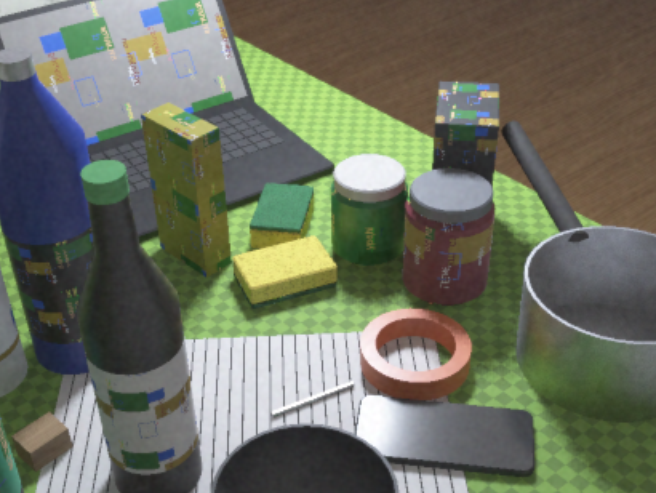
The picture puts the spot at (284, 239) at a depth of 1058 millimeters.
The distance from the sponge at (285, 271) to the pot at (610, 303) is 331 millimeters.
Measured from the camera, the sponge at (285, 271) is 993 millimeters away.
The pot at (610, 303) is at a depth of 979 millimeters.
Looking through the camera, the spot at (180, 66) is about 1287 millimeters away.
Going straight from the spot at (645, 312) to the spot at (607, 152) covers 1861 millimeters.
